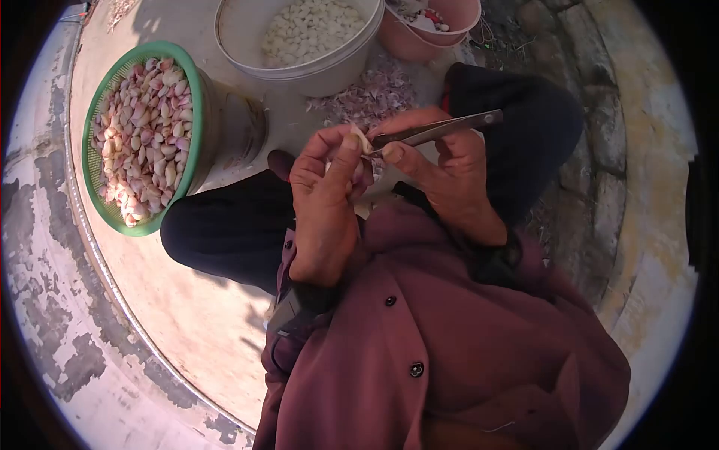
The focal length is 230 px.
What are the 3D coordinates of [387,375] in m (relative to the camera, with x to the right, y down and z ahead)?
(0.026, 0.124, 0.145)

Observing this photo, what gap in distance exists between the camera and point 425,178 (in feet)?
0.581

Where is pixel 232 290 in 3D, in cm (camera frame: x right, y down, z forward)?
(-53.3, 33.4, 86.9)

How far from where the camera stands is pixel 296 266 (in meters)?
0.215

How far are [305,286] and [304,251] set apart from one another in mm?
32

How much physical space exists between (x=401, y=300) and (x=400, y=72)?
637mm

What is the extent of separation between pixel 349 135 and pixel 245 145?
45.7 centimetres

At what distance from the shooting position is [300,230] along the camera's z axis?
0.203 m

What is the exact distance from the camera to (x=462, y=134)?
6.06 inches

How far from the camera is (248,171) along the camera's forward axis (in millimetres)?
695

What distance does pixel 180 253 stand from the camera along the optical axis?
11.10 inches

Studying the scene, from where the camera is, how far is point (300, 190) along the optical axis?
20.4 cm

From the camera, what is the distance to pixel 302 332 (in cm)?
24.4

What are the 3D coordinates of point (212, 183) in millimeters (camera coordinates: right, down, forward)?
(-491, -109, 691)

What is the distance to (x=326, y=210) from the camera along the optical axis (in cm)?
18.7
